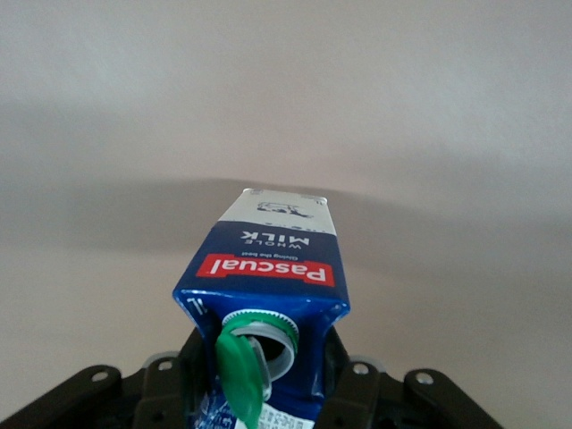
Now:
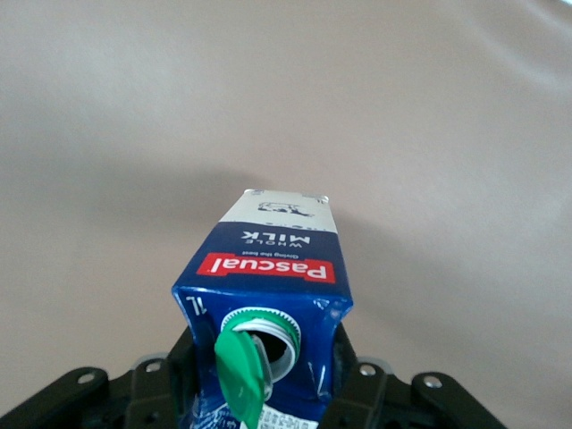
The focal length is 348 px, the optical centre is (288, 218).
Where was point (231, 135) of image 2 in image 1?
[189, 68]
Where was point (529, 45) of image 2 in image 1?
out of view
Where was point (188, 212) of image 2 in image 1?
[168, 174]
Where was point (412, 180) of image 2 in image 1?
[421, 66]
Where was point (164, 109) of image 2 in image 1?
[102, 57]
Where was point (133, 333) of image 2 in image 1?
[153, 319]
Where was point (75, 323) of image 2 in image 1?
[90, 323]
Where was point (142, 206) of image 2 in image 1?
[116, 180]
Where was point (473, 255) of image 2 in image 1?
[510, 139]
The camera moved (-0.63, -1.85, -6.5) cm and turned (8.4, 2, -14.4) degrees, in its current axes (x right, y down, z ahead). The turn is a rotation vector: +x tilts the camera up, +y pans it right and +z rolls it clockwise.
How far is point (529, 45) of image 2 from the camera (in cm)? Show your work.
Same point in image 1: out of view, so can't triangulate
Depth by eye ≈ 41.8 cm
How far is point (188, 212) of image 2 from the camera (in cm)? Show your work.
Same point in image 1: (168, 174)
Lens distortion: small
Without the rotation = (168, 174) rotated by (-8.4, -2, 14.4) degrees = (165, 195)
Disparity in x = 165 − 188 = -23 px
Pixels from centre = 165 − 288 = -123 px
Depth = (focal length × move right − pixels from centre × move ahead) ÷ disparity = (348 × (-0.63) − (-123) × (-6.5)) ÷ (-23) = (-219.24 − 799.5) ÷ (-23) = -1018.74 ÷ (-23) = 44.3 cm
